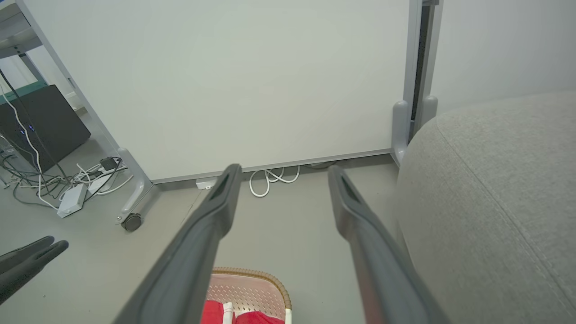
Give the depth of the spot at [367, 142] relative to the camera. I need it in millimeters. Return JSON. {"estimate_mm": 722}
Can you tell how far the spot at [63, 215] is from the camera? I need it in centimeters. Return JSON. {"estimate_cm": 95.6}
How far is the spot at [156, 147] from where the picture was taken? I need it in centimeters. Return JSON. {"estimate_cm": 78.6}
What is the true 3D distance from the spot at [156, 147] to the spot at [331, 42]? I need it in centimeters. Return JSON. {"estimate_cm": 67.7}
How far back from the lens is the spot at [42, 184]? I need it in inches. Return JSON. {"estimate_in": 50.0}
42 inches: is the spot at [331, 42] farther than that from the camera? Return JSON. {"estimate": false}
